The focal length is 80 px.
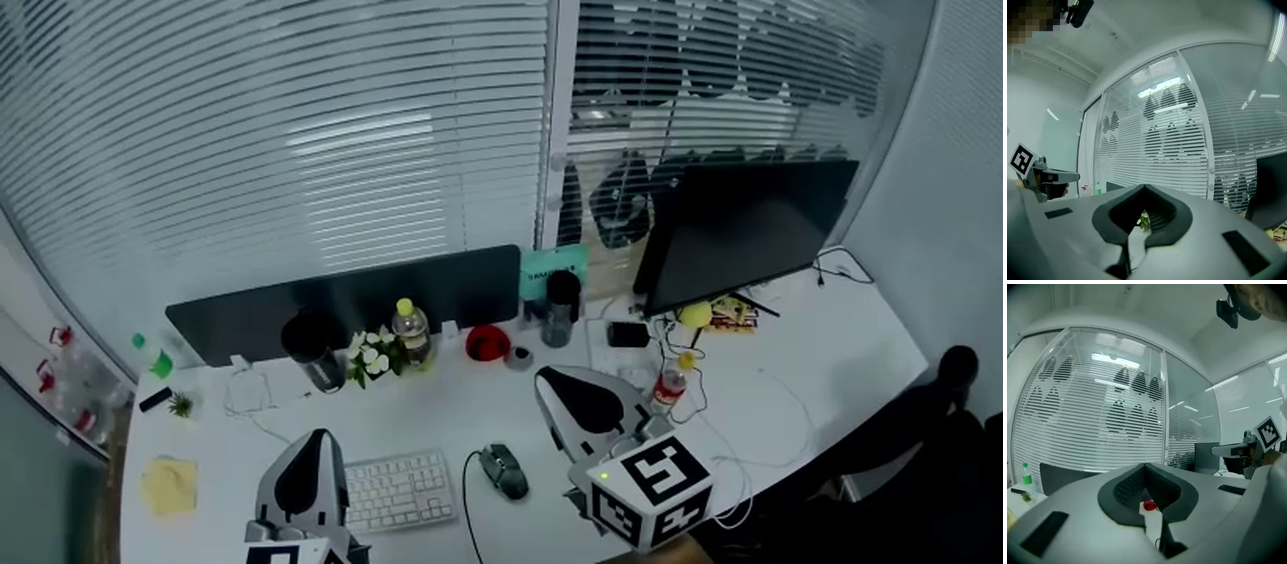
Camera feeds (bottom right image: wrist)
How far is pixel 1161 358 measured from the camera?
832mm

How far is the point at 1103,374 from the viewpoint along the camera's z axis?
541 millimetres

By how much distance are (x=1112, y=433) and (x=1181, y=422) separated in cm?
63.0

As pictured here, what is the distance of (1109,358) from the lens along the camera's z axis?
574 millimetres

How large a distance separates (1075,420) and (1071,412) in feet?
0.228

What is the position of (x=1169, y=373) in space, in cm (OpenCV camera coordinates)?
(25.8, -55.9, 82.8)

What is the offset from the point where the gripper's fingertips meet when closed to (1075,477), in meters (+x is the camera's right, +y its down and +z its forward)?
(-0.398, 0.250, 0.205)

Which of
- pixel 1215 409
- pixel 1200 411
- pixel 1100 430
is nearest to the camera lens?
pixel 1100 430

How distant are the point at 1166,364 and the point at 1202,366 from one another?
128.7 cm

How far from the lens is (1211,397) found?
1.242m

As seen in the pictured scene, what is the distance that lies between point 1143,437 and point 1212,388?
1.740 m

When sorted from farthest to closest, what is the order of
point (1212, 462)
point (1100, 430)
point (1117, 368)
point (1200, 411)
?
point (1200, 411)
point (1212, 462)
point (1117, 368)
point (1100, 430)

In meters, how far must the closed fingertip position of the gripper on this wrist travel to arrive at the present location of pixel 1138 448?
0.492

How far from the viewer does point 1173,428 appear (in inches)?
28.68

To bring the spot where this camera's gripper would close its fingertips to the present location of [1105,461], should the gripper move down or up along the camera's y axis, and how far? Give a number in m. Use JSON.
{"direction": "down", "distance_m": 0.190}

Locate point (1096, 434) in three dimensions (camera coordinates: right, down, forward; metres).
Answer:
(-0.328, 0.069, 0.474)

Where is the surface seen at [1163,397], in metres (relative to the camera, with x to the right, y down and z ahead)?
(0.156, -0.246, 0.740)

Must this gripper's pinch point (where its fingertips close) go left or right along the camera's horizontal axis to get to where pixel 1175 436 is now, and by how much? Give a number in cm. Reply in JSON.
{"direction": "right", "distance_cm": 25.3}

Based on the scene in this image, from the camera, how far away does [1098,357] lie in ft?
1.733

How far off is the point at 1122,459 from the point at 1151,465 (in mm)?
488

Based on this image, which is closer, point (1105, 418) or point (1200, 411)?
point (1105, 418)

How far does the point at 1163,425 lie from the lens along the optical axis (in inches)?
26.87

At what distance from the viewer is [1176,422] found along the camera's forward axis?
755mm

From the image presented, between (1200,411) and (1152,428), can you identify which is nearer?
(1152,428)

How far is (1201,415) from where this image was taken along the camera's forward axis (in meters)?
0.973

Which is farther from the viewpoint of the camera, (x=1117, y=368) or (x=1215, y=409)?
(x=1215, y=409)

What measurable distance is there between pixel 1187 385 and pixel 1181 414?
1.484 feet
